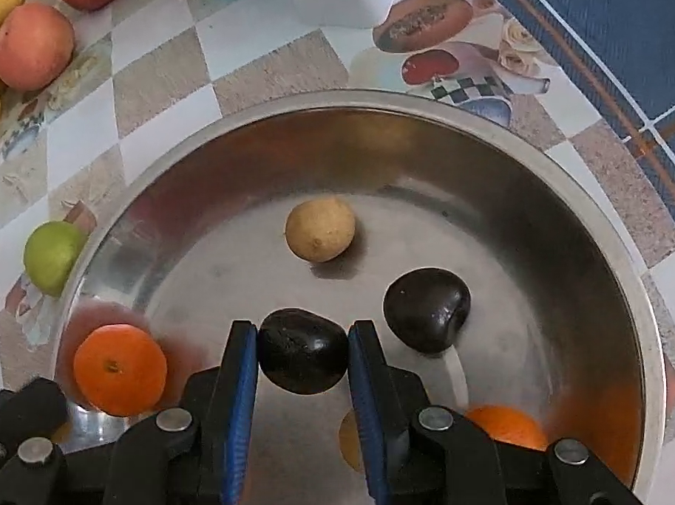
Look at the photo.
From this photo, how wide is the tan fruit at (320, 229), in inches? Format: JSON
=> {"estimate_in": 1.1}
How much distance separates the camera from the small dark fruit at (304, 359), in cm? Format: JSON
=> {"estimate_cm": 11.2}
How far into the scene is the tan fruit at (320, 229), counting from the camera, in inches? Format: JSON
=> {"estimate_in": 6.4}
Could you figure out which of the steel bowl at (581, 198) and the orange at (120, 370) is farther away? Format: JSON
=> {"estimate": "orange"}
